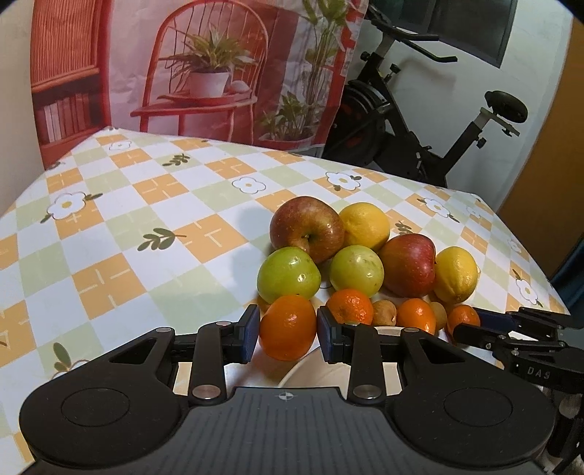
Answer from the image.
Of the bowl at pixel (292, 372) and point (200, 275), which one is farther from the camera? Answer: point (200, 275)
Say the depth of point (308, 94). In cm, please. Spell it out. Answer: one hundred three centimetres
Compute the depth of point (327, 246) in camera coordinates. In cm, please. Spell it out. Answer: twenty-three centimetres
